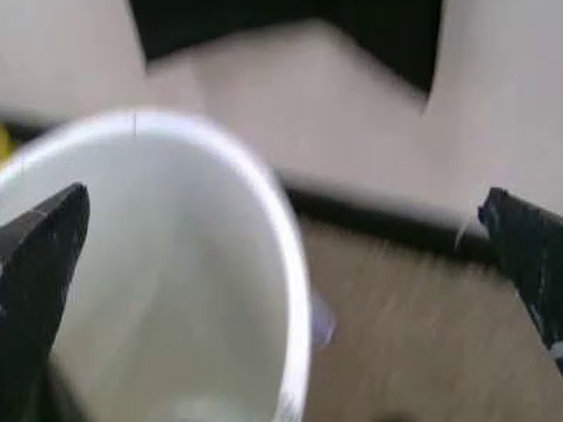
Where along the depth axis is the spot at (207, 150), counting from the camera?
(A) 30 cm
(B) 14 cm
Answer:
(A)
Let me know the depth of the spot at (9, 80).
(A) 14 cm
(B) 147 cm
(C) 31 cm
(D) 67 cm
Answer:
(D)
Which of these is closer to the viewer: the spot at (427, 409) or the spot at (525, 26)?
(A) the spot at (525, 26)
(B) the spot at (427, 409)
Answer:
(A)
What distance is the spot at (129, 132) from the camera at?
(A) 65 cm
(B) 45 cm
(C) 93 cm
(D) 31 cm
Answer:
(D)
How far is the spot at (280, 273) from where the picture was taken?
(A) 26 cm
(B) 13 cm
(C) 7 cm
Answer:
(A)
Can you tell if the spot at (433, 153) is more than 120 cm away from the camera?
(A) Yes
(B) No
Answer:
(B)
